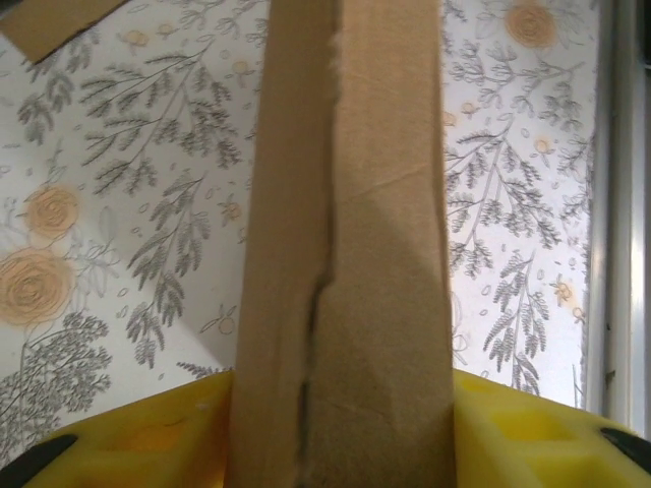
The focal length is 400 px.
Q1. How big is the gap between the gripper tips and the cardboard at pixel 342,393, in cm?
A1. 2.8

